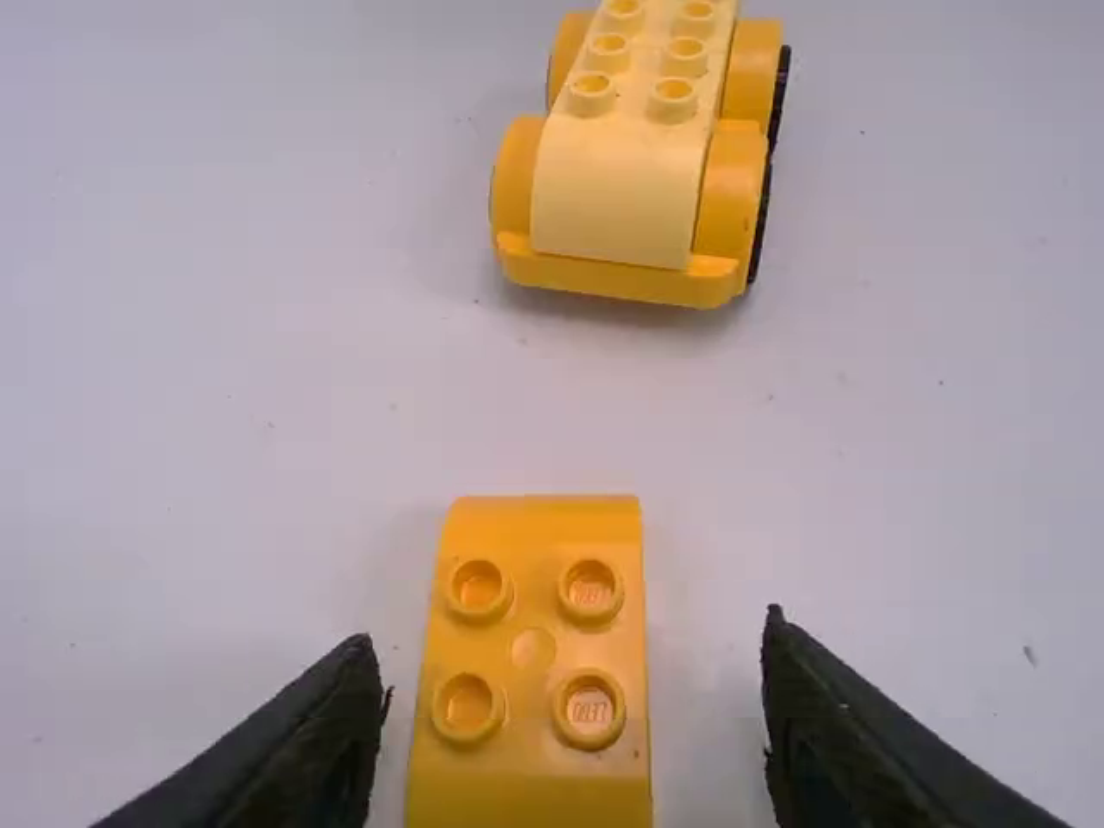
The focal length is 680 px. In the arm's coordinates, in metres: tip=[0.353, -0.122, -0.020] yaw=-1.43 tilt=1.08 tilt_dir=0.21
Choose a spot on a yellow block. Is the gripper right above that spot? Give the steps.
Yellow block: at (530, 725)
Spot straight below the gripper: (570, 665)
Gap right in the image ~ -0.004 m
Gap up in the image ~ -0.009 m
Image right, in the arm's axes = (cos(yaw), sin(yaw)) = (cos(-1.43), sin(-1.43)) = (0.140, -0.990)
Image up, in the arm's axes = (-sin(yaw), cos(yaw)) = (0.990, 0.140)
Move = gap right * image right + gap up * image up = -0.004 * (0.140, -0.990) + (-0.009) * (0.990, 0.140) = (-0.009, 0.003) m
New position = tip + move = (0.353, -0.122) + (-0.009, 0.003) = (0.344, -0.119) m
Distance to move = sqrt((-0.009)**2 + 0.003**2) = 0.009 m
Lined up (within 0.02 m)? 0.009 < 0.02, so yes
